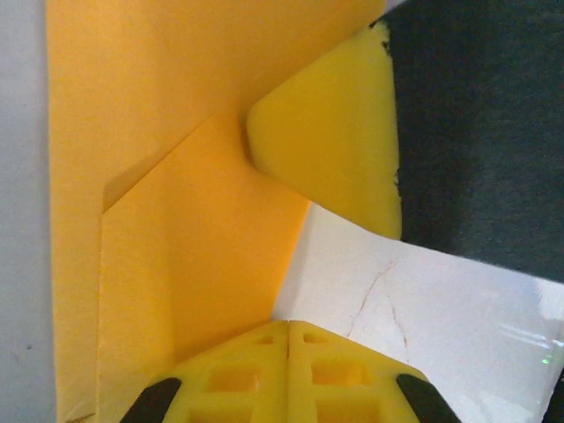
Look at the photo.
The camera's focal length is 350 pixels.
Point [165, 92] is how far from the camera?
0.071 m
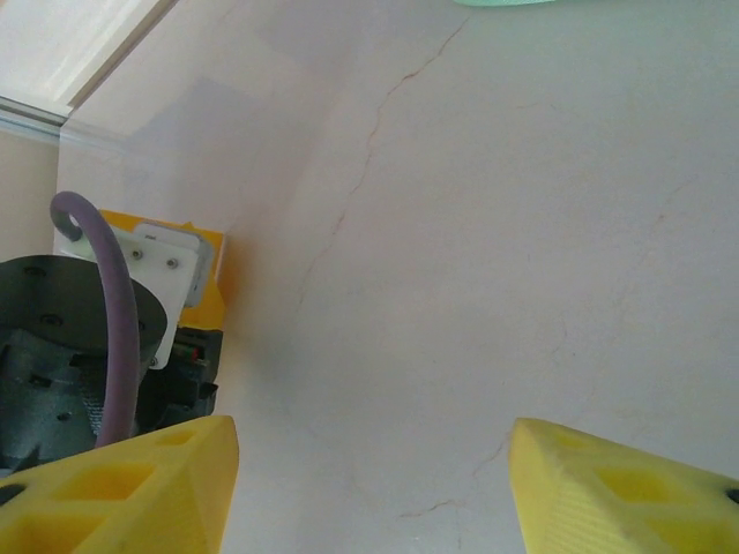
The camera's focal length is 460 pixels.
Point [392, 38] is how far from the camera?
0.289 m
